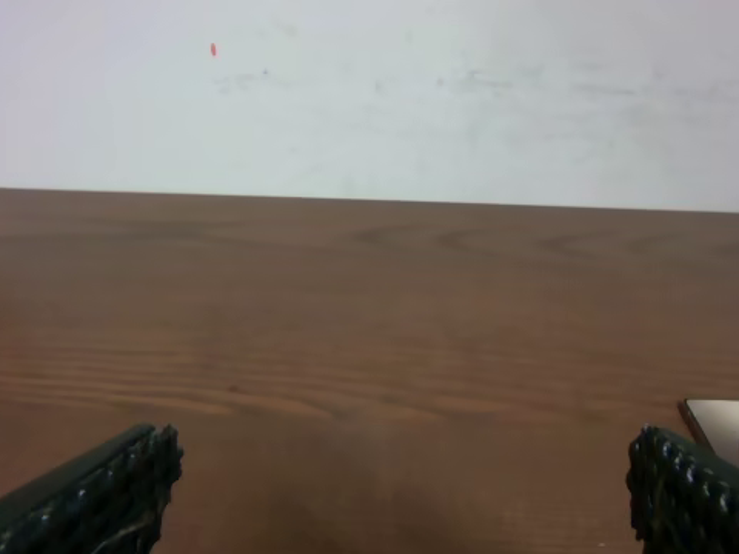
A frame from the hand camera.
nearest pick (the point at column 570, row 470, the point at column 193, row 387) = point at column 570, row 470
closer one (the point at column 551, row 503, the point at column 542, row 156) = point at column 551, row 503
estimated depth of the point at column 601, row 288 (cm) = 45.3
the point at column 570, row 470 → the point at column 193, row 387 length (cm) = 24.6
